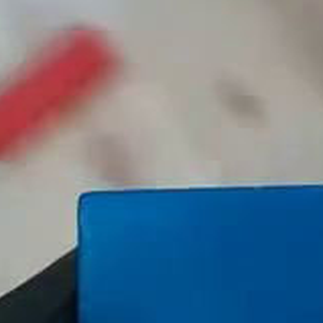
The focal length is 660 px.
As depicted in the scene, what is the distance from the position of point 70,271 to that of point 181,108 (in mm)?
223

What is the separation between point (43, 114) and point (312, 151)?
124 mm

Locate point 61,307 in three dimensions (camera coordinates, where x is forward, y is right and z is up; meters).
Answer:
(0.082, -0.012, -0.018)

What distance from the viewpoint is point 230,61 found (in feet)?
1.02

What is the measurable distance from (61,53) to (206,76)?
2.63 inches

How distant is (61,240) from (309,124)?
127 mm

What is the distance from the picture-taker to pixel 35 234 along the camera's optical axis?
1.047 feet

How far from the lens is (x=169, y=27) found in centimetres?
31.9

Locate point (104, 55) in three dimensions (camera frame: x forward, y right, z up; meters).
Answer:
(0.309, -0.025, 0.049)

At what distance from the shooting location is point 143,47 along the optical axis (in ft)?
1.05

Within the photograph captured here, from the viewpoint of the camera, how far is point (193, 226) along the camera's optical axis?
3.32 inches

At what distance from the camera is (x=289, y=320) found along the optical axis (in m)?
0.08

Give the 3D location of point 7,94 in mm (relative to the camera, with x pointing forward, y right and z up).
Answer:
(314, -69, 31)

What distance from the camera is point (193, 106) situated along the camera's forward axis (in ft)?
1.02

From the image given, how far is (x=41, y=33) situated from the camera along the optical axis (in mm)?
333

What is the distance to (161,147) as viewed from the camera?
12.27 inches

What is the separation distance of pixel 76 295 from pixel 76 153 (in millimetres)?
237
